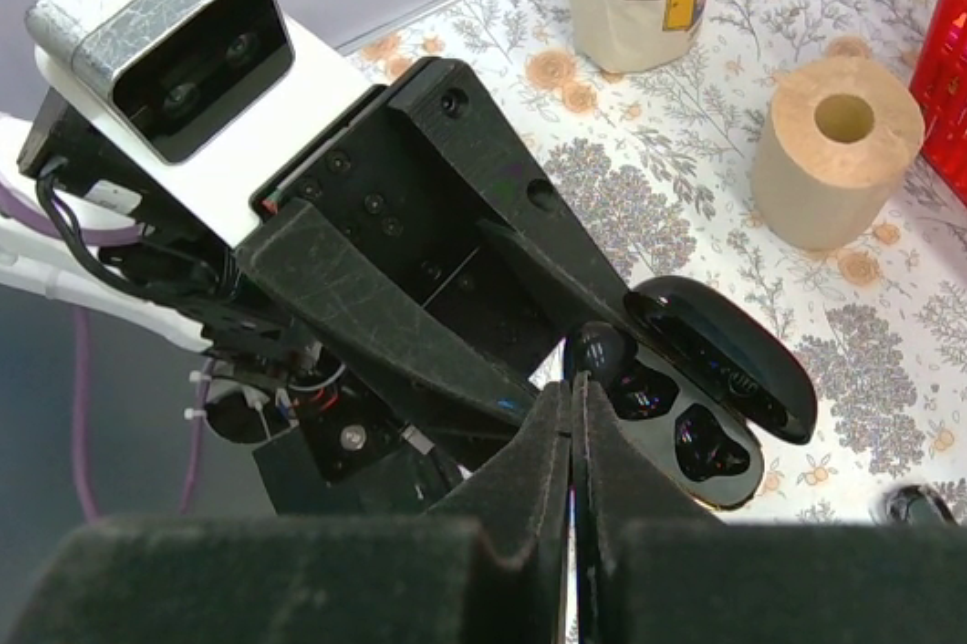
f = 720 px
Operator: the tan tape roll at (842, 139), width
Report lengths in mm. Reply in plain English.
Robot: Measured across, the tan tape roll at (842, 139) comes to 100 mm.
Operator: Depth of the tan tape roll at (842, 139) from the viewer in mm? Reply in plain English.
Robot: From where the picture was taken, the tan tape roll at (842, 139) is about 517 mm away.
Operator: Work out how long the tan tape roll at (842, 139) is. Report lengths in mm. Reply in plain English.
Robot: The length of the tan tape roll at (842, 139) is about 142 mm.
